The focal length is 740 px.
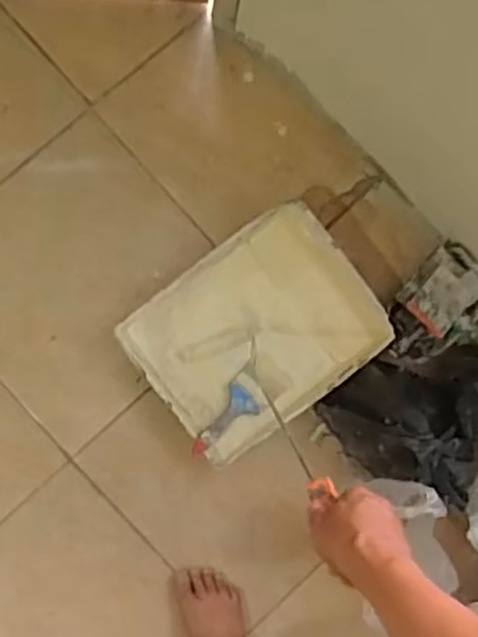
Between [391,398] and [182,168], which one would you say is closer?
[391,398]

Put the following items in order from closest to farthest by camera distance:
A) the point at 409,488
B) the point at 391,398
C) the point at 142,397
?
1. the point at 409,488
2. the point at 391,398
3. the point at 142,397

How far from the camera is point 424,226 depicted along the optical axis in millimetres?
1297

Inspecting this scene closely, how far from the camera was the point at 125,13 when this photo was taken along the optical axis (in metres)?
1.283

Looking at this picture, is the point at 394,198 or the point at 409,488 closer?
the point at 409,488

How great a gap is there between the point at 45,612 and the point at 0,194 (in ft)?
2.192

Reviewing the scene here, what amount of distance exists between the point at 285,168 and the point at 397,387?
0.431 m

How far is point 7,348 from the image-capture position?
1.181 meters

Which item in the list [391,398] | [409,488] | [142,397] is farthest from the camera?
[142,397]

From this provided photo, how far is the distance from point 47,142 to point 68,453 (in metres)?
0.506

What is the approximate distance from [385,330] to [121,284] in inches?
17.03

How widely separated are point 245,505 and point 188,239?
445 millimetres

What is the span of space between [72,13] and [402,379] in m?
0.809

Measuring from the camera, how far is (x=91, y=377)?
3.933ft

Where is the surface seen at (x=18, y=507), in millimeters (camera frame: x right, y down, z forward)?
(-347, 299, 1169)

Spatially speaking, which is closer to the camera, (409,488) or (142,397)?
(409,488)

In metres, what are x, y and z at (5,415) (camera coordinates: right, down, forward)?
(-0.368, 0.153, 1.174)

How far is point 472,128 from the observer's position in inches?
46.29

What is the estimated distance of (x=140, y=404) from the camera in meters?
1.196

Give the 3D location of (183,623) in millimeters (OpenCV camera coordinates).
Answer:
(-86, 476, 1147)

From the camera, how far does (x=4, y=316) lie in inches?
46.82

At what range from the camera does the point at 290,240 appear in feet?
3.972

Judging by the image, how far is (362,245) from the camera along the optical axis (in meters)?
1.267
